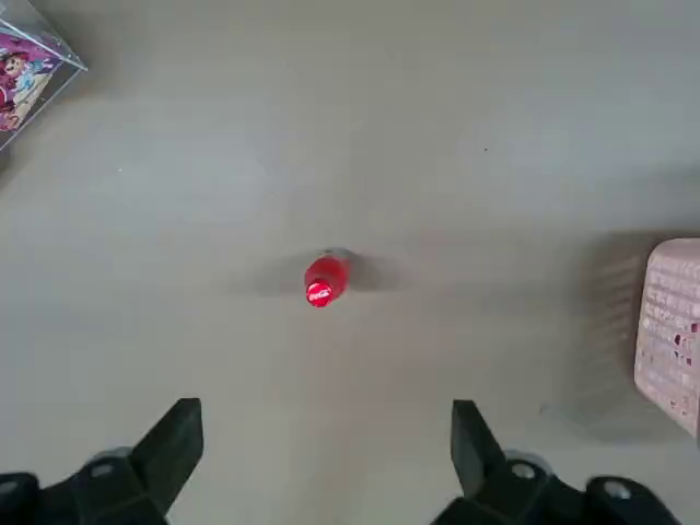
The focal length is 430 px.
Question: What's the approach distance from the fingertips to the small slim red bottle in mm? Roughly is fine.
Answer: ~313mm

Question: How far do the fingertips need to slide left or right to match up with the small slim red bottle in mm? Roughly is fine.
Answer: left by 25mm

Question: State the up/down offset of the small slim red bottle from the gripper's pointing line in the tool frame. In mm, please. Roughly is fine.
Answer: up by 3mm

